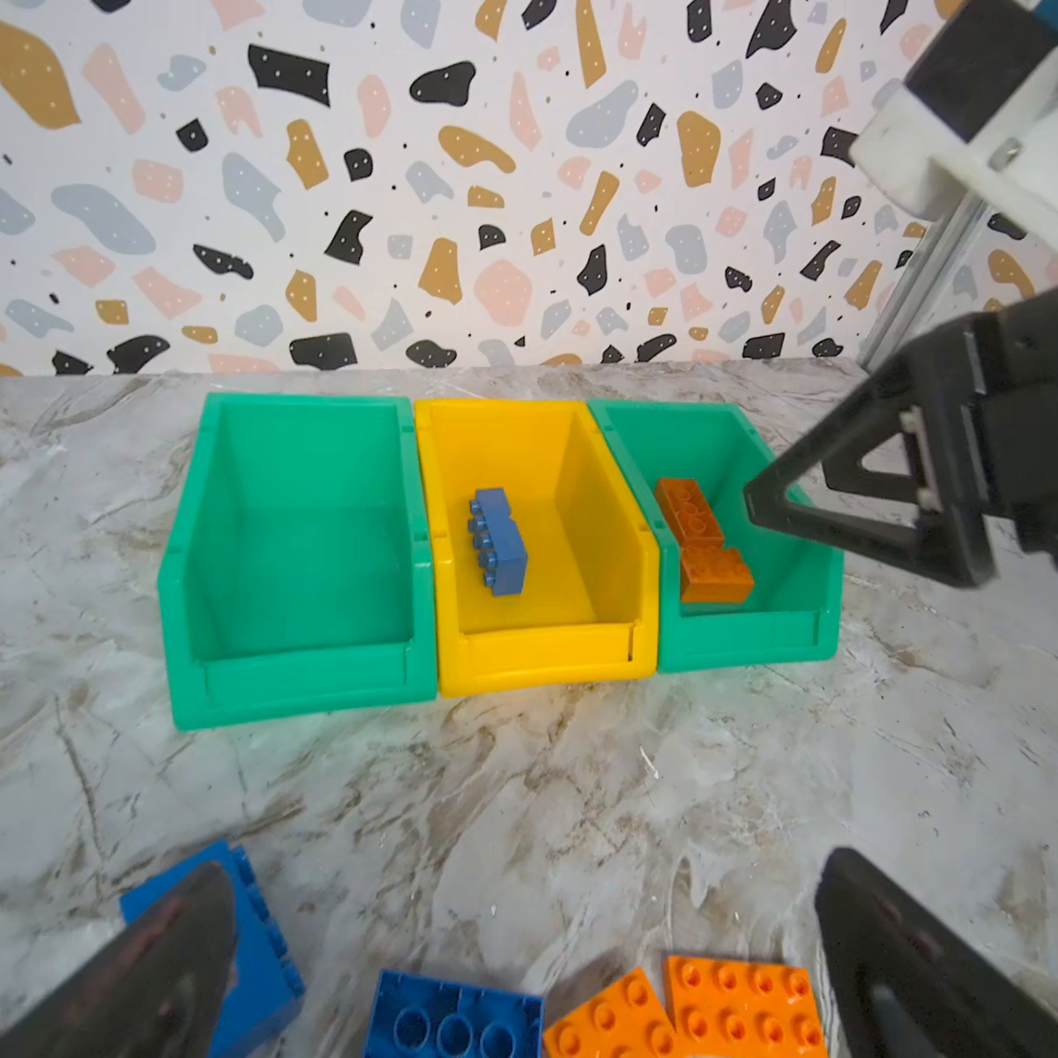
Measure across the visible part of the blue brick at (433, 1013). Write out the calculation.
Physical span ≈ 6.3 cm
Edge pixels: (372, 1013), (543, 1013)
Span in pixels = 543 - 372 = 171 px
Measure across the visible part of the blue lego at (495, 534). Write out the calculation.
Physical span ≈ 7.0 cm
Edge pixels: (480, 489), (515, 594)
Span in pixels = √((515 - 480)² + (594 - 489)²) = 111 px
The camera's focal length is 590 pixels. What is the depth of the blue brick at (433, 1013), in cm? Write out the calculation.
Distance from the camera = focal length × physical span / span in pixels = 590 × 6.3 / 171 = 21.7 cm
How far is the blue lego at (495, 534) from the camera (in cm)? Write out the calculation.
Distance from the camera = focal length × physical span / span in pixels = 590 × 7.0 / 111 = 37.2 cm
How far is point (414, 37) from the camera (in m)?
0.42
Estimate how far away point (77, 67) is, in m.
0.38
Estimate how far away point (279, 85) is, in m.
0.42
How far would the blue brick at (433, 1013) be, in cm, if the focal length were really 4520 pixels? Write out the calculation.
Distance from the camera = focal length × physical span / span in pixels = 4520 × 6.3 / 171 = 166.5 cm
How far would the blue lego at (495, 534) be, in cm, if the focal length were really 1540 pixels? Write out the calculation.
Distance from the camera = focal length × physical span / span in pixels = 1540 × 7.0 / 111 = 97.1 cm
